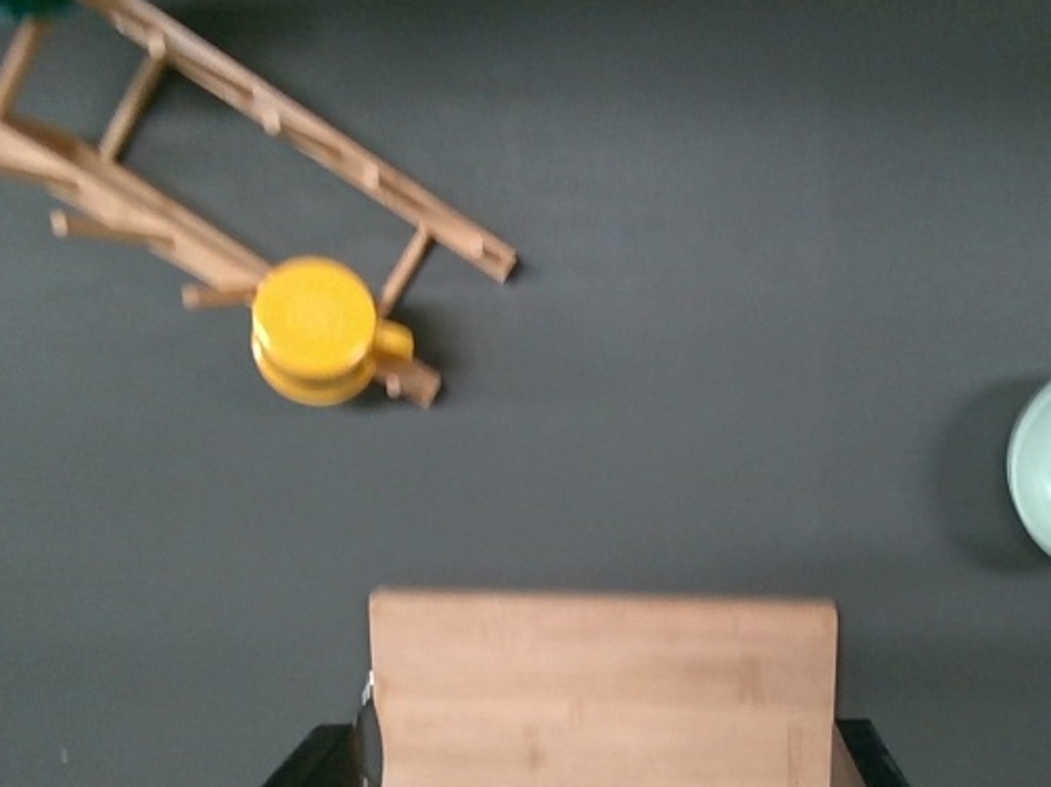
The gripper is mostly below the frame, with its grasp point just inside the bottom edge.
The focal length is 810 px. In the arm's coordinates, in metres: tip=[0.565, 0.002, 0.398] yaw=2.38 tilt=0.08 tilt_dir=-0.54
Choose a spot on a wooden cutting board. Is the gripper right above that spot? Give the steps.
Wooden cutting board: at (598, 752)
Going straight down, the gripper lands at: (683, 495)
Offset right in the image ≈ -0.063 m
Offset up in the image ≈ -0.186 m
Image right, in the arm's axes = (cos(yaw), sin(yaw)) = (cos(2.38), sin(2.38)) = (-0.724, 0.690)
Image up, in the arm's axes = (-sin(yaw), cos(yaw)) = (-0.690, -0.724)
Move = offset right · image right + offset up · image up = -0.063 · (-0.724, 0.690) + (-0.186) · (-0.690, -0.724) = (0.174, 0.091) m
New position = tip + move = (0.565, 0.002) + (0.174, 0.091) = (0.739, 0.093) m
Distance to move = √(0.174² + 0.091²) = 0.196 m
Lined up (within 0.02 m)? 0.196 ≥ 0.02, so no
